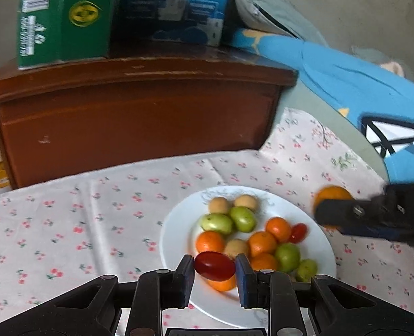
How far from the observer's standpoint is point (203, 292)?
21.2cm

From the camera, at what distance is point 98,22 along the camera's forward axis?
0.232m

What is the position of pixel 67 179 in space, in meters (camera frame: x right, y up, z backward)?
(-0.200, -0.012, -0.324)

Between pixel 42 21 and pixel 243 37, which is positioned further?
pixel 243 37

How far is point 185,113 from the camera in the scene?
0.370 metres

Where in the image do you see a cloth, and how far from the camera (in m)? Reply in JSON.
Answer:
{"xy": [48, 223], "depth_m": 0.260}

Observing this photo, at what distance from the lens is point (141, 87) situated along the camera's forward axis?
0.314 m

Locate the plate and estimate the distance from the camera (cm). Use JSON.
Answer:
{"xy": [180, 223], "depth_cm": 28.1}

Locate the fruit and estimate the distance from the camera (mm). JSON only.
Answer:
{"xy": [243, 219], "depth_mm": 282}

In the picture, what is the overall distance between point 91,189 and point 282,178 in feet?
0.985

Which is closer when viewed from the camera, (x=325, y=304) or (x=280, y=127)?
(x=325, y=304)

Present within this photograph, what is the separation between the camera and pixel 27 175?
295 millimetres

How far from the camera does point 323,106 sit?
1.206 feet

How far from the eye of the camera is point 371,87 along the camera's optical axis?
0.285m

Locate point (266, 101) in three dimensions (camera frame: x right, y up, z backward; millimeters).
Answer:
(103, 119, -427)

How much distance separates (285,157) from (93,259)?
0.349 m

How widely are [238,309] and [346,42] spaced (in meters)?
1.109

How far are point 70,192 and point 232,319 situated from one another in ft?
0.860

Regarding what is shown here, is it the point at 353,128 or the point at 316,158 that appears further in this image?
the point at 316,158

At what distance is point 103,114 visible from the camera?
311 mm
